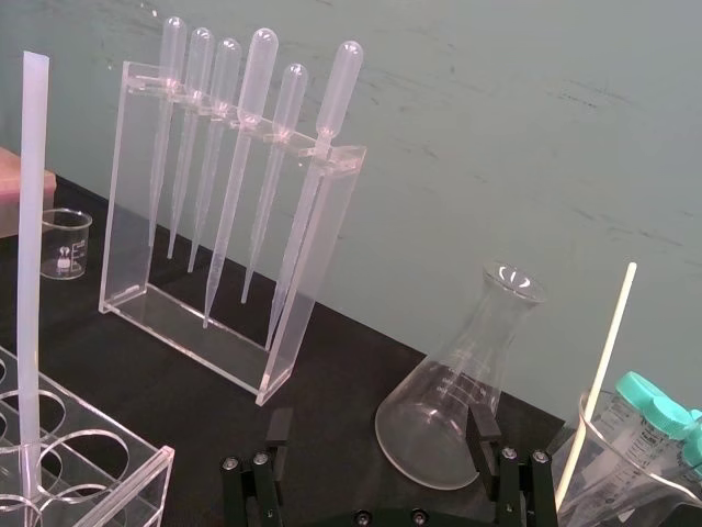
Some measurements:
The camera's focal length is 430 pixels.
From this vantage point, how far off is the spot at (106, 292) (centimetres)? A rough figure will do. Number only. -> 33
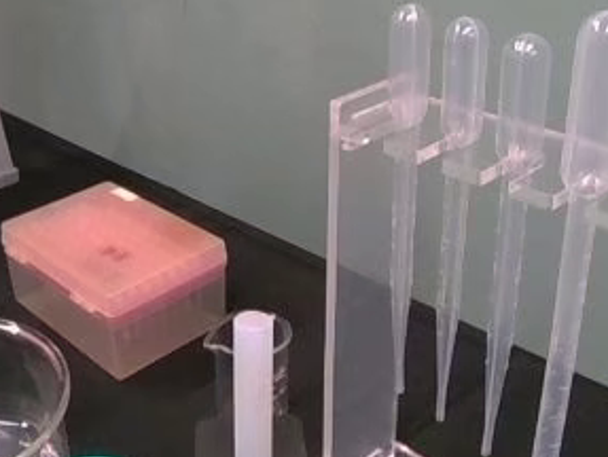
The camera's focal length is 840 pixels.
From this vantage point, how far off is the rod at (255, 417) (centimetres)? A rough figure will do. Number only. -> 16
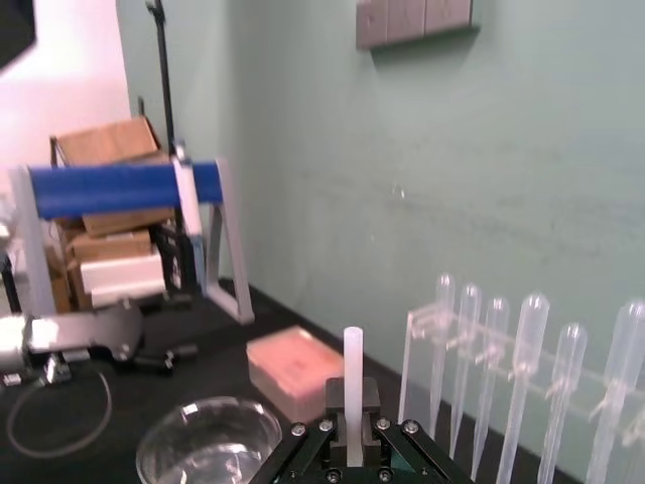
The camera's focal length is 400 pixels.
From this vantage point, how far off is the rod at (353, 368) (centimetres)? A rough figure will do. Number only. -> 15
